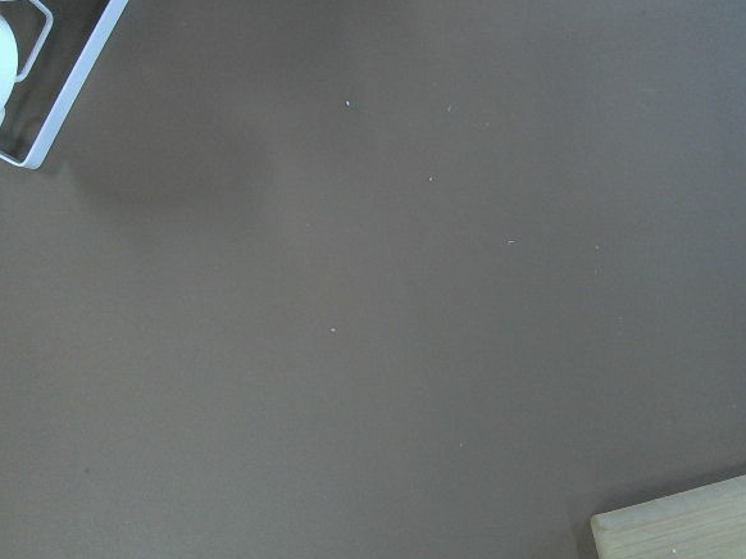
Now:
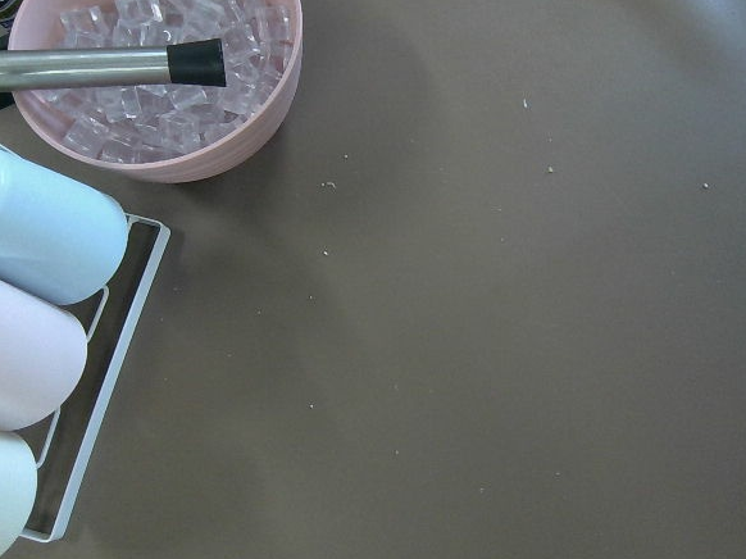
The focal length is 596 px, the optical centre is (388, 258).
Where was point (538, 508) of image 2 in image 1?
[562, 277]
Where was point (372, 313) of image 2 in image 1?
[444, 16]
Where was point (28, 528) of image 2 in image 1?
out of view
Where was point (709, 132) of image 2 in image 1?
out of view
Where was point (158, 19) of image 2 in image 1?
out of view
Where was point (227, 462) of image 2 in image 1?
[238, 137]
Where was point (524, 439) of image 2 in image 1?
[572, 204]
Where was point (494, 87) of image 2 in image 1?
out of view
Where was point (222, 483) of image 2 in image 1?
[228, 159]
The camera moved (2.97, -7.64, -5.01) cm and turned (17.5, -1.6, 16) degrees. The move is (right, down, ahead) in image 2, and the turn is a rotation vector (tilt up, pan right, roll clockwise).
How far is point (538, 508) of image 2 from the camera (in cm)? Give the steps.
Match in image 1: (562, 277)
Lens distortion: small
Corrected for the turn = (562, 277) rotated by (-17.5, 1.6, -16) degrees = (613, 410)
Disparity in y = 410 - 508 = -98 px
Pixels from centre = 410 - 258 = 152 px
Depth = (focal length * move down - pixels from centre * move ahead) / disparity = (596 * (-7.64) - 152 * (-5.01)) / (-98) = (-4553.44 - (-761.52)) / (-98) = -3791.92 / (-98) = 38.7 cm
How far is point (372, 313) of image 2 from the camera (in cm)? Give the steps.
Match in image 1: (444, 16)
Lens distortion: small
Corrected for the turn = (444, 16) rotated by (-17.5, 1.6, -16) degrees = (416, 200)
Disparity in y = 200 - 313 = -113 px
Pixels from centre = 200 - 258 = -58 px
Depth = (focal length * move down - pixels from centre * move ahead) / disparity = (596 * (-7.64) - (-58) * (-5.01)) / (-113) = (-4553.44 - 290.58) / (-113) = -4844.02 / (-113) = 42.9 cm
